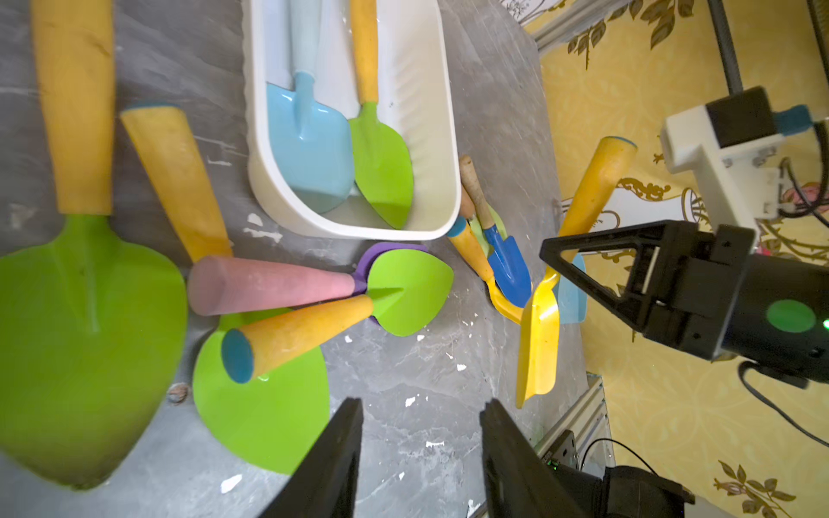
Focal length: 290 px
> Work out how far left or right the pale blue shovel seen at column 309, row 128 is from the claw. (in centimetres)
8.2 centimetres left
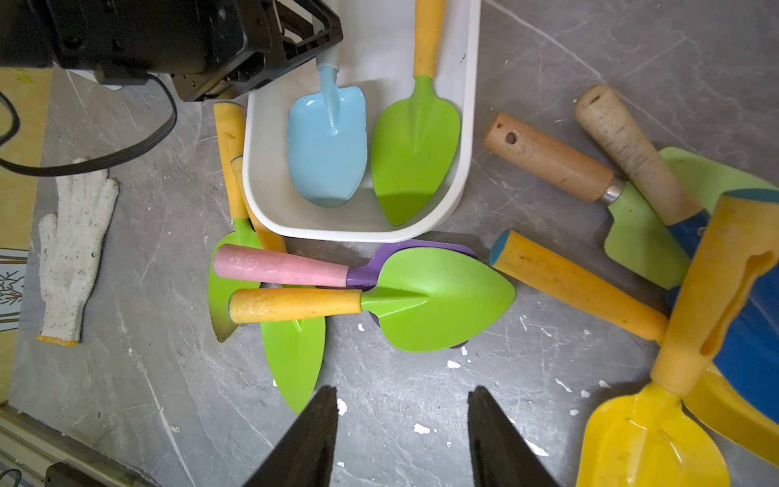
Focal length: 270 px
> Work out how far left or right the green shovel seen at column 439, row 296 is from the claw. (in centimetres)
3.3 centimetres right
